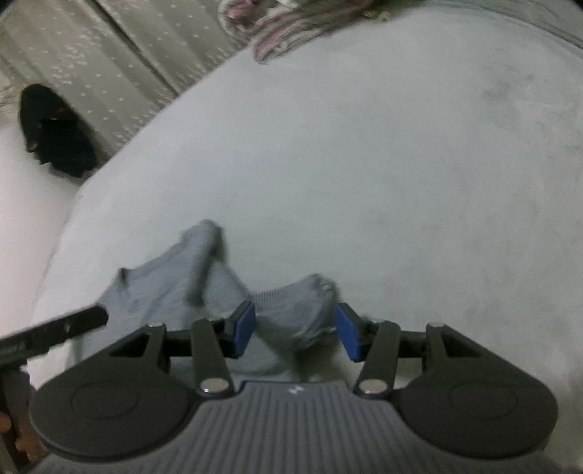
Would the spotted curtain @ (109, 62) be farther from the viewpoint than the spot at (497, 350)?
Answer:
Yes
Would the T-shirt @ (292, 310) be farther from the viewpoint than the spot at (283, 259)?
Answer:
No
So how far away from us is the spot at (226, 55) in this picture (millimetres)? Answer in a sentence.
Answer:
From the lens, the spot at (226, 55) is about 1805 millimetres away.
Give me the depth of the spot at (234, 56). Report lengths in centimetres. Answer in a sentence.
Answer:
From the viewpoint of this photo, the spot at (234, 56) is 106.2 centimetres away.
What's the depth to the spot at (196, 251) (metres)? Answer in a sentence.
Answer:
The z-distance from the camera to the spot at (196, 251) is 0.270 metres.
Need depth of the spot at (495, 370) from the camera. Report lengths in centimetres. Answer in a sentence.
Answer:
Looking through the camera, the spot at (495, 370) is about 5.0 centimetres away.
